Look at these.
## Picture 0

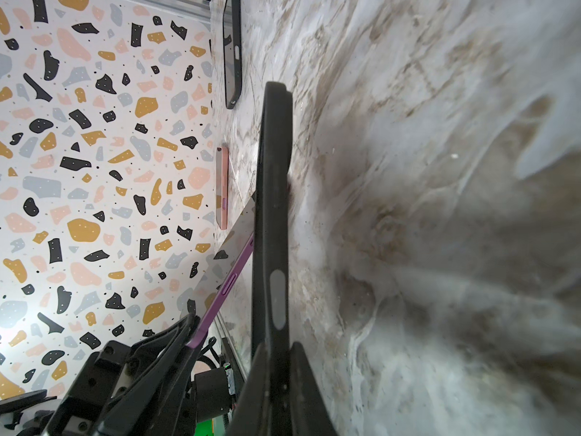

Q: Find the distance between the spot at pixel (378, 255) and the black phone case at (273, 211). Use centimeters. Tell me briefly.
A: About 6.4 cm apart.
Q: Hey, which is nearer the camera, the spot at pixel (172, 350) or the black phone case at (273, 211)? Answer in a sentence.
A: The black phone case at (273, 211) is closest.
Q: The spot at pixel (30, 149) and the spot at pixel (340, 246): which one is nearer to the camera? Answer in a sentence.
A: The spot at pixel (340, 246) is closest.
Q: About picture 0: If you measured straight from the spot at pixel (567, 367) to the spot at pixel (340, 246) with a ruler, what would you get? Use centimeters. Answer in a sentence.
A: It's about 9.8 cm.
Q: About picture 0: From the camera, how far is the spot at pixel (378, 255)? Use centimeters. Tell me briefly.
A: About 12.6 cm from the camera.
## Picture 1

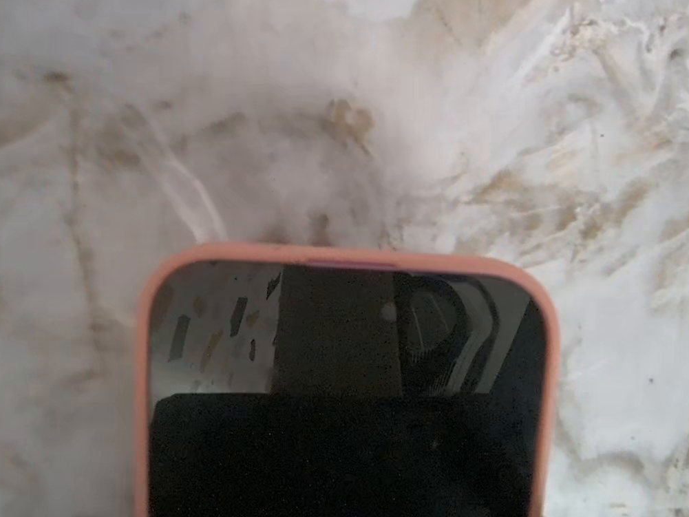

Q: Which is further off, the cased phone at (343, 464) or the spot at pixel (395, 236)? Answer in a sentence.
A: I think the spot at pixel (395, 236).
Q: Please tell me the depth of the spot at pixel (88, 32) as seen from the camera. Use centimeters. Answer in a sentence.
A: It's 9.0 cm away.
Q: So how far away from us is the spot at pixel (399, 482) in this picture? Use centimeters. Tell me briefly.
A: Close to 7.8 cm.
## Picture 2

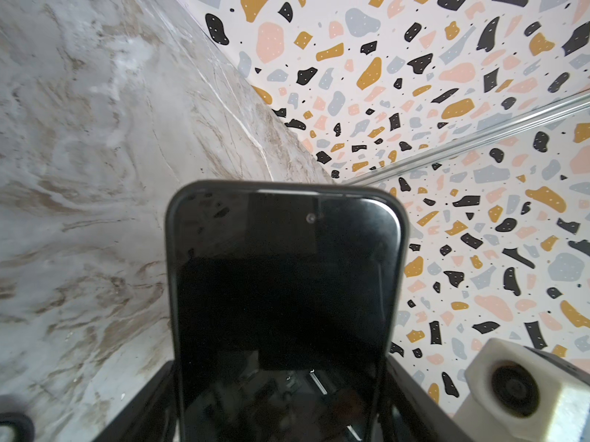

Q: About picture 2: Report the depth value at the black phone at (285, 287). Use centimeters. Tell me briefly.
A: About 7.9 cm from the camera.
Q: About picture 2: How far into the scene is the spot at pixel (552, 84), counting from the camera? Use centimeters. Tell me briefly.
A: About 58.9 cm from the camera.
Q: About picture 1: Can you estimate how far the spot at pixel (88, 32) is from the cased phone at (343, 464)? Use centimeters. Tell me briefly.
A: Close to 8.9 cm.
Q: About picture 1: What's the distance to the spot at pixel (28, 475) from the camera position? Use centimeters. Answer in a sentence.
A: Its depth is about 8.5 cm.
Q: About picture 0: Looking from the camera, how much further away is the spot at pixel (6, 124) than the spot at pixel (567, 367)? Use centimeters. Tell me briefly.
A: Around 43.6 cm, I think.
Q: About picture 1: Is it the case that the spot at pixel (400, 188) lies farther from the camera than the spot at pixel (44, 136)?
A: Yes
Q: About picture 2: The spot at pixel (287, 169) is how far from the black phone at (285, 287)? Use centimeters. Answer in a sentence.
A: It's about 45.0 cm.
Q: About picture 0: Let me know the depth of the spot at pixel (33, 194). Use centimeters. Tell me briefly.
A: 52.9 cm or so.
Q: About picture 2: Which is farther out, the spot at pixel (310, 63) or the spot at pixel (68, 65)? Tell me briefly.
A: the spot at pixel (310, 63)
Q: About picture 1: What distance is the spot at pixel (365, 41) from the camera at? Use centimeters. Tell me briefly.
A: Looks like 11.3 cm.
